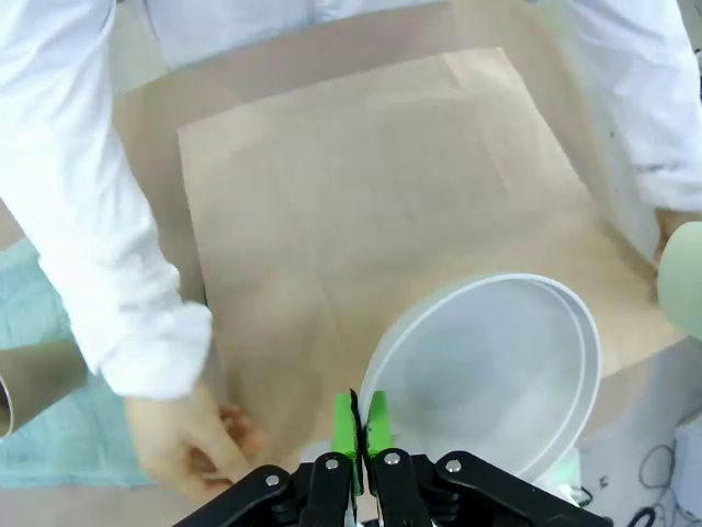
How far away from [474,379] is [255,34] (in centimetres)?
42.6

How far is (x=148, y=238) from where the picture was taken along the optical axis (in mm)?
237

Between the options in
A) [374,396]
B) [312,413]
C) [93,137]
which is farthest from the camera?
[312,413]

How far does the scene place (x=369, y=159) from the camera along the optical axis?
0.405 meters

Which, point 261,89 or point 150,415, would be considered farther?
point 261,89

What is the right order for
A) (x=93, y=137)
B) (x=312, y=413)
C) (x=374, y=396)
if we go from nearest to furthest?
(x=374, y=396) < (x=93, y=137) < (x=312, y=413)

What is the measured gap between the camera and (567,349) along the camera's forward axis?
15.2cm

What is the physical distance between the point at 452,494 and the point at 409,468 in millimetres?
13

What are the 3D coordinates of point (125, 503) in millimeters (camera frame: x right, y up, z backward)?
(-294, -308, -409)

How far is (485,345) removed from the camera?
158mm

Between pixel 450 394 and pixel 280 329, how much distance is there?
0.253 meters

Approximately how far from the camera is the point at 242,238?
39.5 cm

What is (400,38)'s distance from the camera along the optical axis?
0.420m

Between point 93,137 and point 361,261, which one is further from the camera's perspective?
point 361,261

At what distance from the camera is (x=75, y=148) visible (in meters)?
0.198

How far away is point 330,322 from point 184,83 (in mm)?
311

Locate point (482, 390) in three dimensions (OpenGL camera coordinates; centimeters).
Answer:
(5.9, -5.2, -16.2)

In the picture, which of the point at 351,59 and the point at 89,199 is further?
the point at 351,59

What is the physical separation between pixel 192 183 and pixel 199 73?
0.132 meters

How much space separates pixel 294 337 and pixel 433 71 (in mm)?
340

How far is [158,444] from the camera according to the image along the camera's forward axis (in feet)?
0.774

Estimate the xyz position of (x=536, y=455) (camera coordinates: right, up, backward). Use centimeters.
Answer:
(8.8, -8.5, -15.6)

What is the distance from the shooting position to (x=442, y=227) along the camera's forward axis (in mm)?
397
